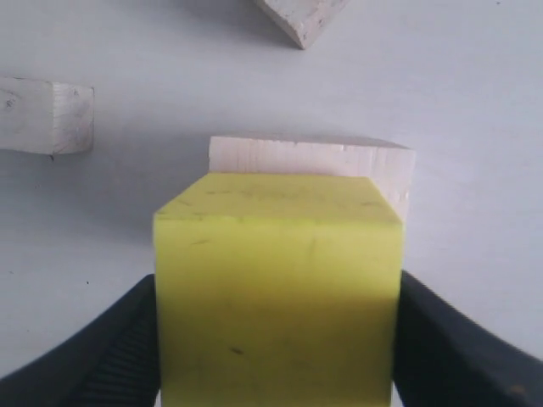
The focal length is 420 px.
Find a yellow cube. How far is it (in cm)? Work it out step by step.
Position in the image: (277, 266)
Edge pixels: (157, 290), (399, 290)
Apparent span = 399 - 157 = 242 px
True span ≈ 5.3 cm
Distance = focal length · true span / apparent span = 420 · 5.3 / 242 = 9.2 cm
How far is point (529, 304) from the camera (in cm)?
23.6
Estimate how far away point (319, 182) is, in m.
0.143
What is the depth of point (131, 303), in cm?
9.2
